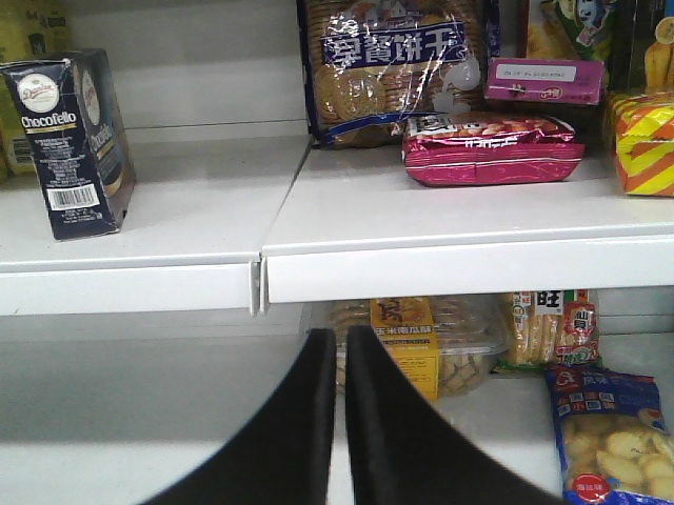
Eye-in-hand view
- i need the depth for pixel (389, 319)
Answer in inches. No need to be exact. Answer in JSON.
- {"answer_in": 24}
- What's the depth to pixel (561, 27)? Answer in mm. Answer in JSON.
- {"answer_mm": 490}
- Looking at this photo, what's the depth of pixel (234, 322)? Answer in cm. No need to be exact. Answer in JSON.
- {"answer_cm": 76}
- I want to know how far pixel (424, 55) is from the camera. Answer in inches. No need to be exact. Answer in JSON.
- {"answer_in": 20}
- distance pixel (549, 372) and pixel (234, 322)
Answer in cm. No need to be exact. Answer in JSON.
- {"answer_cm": 43}
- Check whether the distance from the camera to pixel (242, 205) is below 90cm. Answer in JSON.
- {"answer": true}
